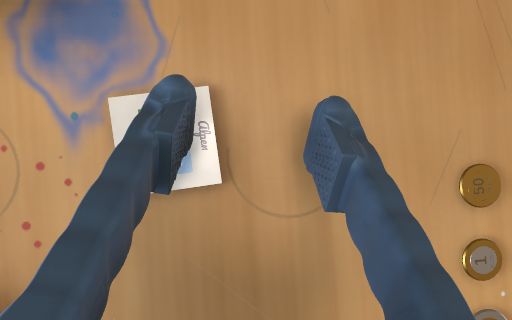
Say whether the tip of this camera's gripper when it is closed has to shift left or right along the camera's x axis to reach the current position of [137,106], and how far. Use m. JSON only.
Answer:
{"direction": "left", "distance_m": 0.058}

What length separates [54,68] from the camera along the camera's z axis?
0.21 m

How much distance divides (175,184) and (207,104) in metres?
0.04

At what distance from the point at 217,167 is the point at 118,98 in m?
0.06

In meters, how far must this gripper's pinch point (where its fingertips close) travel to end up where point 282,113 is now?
0.05

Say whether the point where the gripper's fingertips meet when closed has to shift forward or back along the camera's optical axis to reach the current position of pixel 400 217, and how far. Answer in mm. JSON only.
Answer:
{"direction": "back", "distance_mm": 57}

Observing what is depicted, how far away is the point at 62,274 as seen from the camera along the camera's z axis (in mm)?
86

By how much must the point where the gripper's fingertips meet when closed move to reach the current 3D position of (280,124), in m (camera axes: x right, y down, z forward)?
(0.014, -0.004, 0.048)

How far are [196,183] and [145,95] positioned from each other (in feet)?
0.17

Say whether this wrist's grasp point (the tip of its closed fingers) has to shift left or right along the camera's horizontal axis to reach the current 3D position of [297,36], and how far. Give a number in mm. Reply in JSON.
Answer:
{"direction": "right", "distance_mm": 23}

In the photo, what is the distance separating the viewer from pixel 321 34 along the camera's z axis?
0.744 feet

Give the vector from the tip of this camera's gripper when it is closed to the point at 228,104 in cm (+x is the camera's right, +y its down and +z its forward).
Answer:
(-1.3, -1.4, 4.5)

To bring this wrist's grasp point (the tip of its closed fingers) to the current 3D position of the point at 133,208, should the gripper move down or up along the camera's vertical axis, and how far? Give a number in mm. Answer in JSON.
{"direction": "down", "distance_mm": 29}

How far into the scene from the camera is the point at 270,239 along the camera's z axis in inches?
8.80

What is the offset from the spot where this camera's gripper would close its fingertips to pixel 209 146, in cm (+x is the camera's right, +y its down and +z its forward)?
(-2.2, 0.8, 4.1)

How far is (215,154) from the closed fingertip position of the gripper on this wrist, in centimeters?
4.7

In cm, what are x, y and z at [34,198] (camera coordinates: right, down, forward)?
(-11.0, 1.9, 21.1)

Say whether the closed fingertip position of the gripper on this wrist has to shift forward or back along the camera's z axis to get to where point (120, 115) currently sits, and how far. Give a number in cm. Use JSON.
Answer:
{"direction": "forward", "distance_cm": 3.7}

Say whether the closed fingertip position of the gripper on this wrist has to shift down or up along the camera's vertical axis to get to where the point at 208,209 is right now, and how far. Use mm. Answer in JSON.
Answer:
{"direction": "down", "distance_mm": 40}

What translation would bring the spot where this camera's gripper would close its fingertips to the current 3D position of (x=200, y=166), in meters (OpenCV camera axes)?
(-0.027, 0.018, 0.041)
